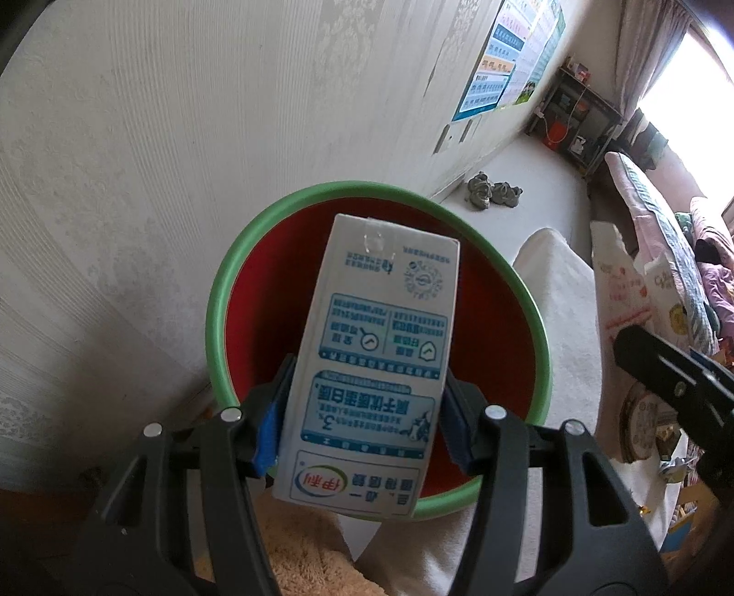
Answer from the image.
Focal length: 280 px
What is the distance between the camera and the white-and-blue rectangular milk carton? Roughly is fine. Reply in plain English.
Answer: Its depth is about 9 cm.
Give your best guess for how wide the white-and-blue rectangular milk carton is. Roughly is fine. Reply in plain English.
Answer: It measures about 5 cm.
